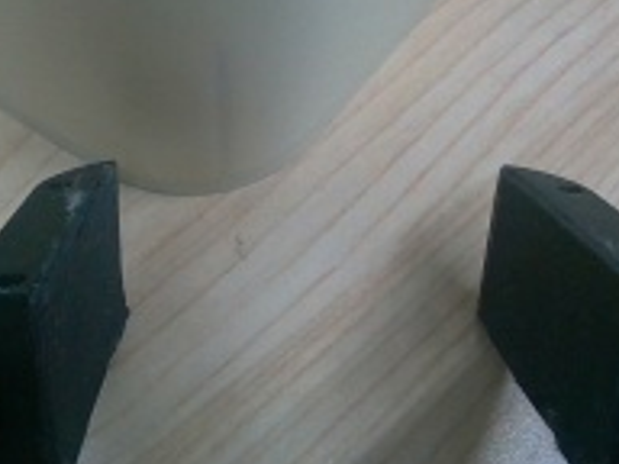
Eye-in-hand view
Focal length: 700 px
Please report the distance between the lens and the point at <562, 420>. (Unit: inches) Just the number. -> 3.2
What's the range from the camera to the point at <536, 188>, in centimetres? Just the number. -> 8.7
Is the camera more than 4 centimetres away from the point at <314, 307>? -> Yes.
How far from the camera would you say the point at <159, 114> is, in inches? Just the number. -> 3.6
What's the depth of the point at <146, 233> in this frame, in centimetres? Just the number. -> 11.1
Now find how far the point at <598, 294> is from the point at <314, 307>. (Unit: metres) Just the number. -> 0.045
